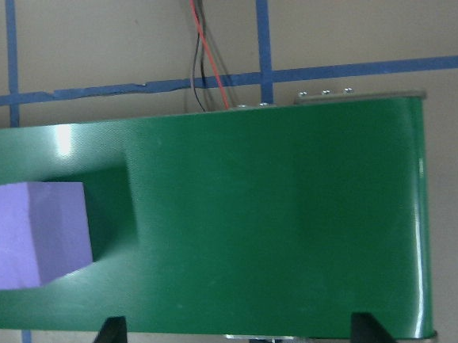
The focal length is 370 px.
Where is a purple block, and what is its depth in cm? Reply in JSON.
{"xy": [18, 238], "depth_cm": 21.8}
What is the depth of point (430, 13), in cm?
29.0
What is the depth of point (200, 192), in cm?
24.9
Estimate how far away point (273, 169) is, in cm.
24.0
